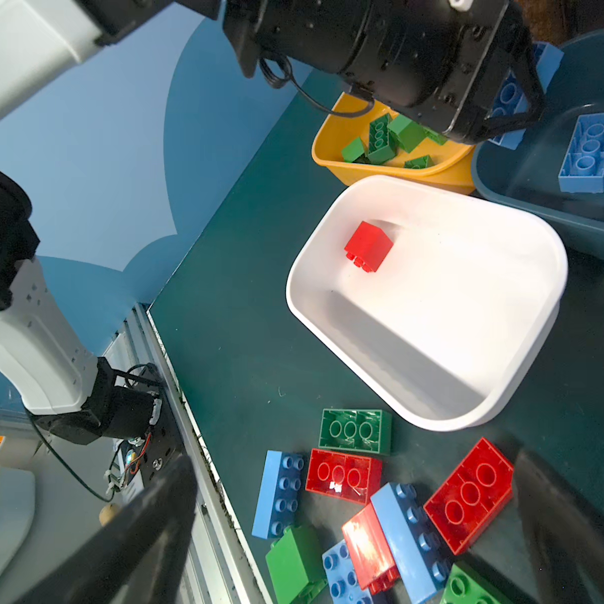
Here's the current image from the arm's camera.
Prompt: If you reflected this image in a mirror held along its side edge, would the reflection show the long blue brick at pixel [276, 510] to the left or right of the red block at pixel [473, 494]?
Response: right

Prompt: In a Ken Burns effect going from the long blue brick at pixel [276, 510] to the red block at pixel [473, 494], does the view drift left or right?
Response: right

